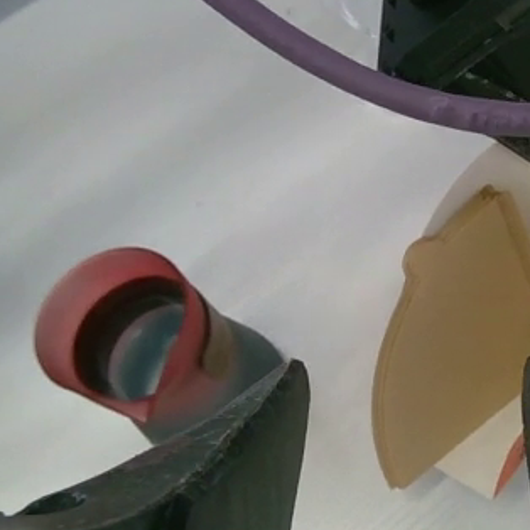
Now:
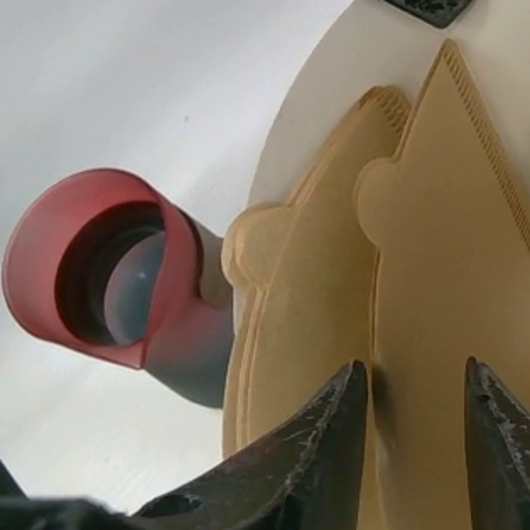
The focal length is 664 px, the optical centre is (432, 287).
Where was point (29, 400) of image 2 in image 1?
[13, 444]
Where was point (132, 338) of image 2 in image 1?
[131, 394]
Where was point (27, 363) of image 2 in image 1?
[17, 409]
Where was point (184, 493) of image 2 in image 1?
on the gripper
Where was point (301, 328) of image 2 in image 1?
moved
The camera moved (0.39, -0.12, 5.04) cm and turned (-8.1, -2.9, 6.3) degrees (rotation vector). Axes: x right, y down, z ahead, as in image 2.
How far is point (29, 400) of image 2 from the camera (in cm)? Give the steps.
In image 1: (13, 444)
Lens distortion: too large to triangulate
Depth: about 38.6 cm
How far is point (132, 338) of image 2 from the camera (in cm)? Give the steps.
In image 1: (131, 394)
Lens distortion: small
With the camera's turn undone = (131, 394) rotated by (8.1, 2.9, -6.3) degrees = (183, 327)
Shift in x = 183 - 132 = 51 px
Pixels from centre = 183 - 432 = -249 px
Depth = (focal length * move right - pixels from centre * move ahead) / shift = (664 * 0.39 - (-249) * 5.04) / 51 = (258.96 - (-1254.96)) / 51 = 1513.92 / 51 = 29.7 cm
